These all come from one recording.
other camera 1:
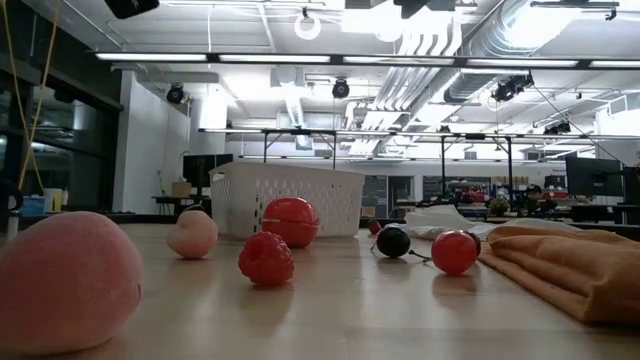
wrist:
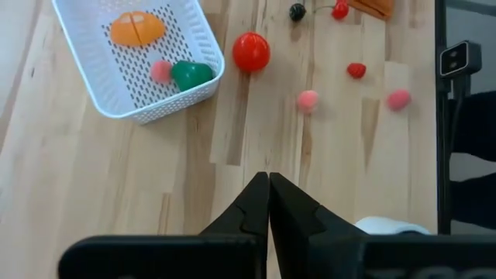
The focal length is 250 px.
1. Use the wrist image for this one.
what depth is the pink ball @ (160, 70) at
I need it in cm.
33.7 cm.
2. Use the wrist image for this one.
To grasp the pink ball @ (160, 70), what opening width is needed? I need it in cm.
2.6 cm.
